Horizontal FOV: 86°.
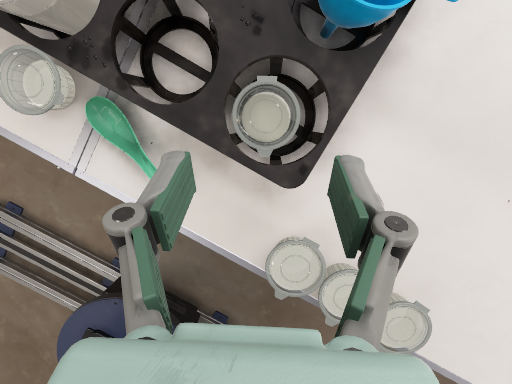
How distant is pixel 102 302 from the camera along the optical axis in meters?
0.850

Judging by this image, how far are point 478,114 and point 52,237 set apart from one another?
1.270m

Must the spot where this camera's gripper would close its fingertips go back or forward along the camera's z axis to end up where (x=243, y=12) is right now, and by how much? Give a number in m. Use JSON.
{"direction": "forward", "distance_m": 0.081}

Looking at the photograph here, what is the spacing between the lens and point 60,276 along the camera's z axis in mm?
1079

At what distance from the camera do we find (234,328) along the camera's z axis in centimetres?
6.0

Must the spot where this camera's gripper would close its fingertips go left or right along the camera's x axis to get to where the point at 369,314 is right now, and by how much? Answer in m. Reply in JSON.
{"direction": "right", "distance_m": 0.028}

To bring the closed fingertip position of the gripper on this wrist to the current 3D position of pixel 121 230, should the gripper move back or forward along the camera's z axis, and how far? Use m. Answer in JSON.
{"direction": "back", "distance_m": 0.042}

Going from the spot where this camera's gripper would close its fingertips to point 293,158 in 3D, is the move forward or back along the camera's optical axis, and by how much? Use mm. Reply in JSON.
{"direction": "forward", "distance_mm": 148}

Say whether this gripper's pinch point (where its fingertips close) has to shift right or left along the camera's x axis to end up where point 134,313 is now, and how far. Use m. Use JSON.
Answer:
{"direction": "left", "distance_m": 0.037}

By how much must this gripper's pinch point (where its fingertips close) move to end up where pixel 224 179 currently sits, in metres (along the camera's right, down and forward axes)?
(-0.036, -0.009, 0.156)

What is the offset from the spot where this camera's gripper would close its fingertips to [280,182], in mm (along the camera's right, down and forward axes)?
(19, -4, 106)

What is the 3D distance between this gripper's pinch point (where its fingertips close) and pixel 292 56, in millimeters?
138

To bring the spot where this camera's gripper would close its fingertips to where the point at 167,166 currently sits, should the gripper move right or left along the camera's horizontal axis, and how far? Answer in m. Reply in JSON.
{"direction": "left", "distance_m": 0.042}

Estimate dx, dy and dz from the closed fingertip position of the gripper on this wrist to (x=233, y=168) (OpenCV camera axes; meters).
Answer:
(-0.026, -0.020, 0.153)

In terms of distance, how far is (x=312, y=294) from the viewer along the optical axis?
31.3cm

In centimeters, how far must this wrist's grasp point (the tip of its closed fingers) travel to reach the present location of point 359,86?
14.5

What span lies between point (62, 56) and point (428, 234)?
1.258 feet

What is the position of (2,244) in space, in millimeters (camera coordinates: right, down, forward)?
(-974, 202, 1064)

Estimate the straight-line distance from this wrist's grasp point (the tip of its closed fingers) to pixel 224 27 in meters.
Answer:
0.154

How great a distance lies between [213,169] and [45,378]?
59.79 inches
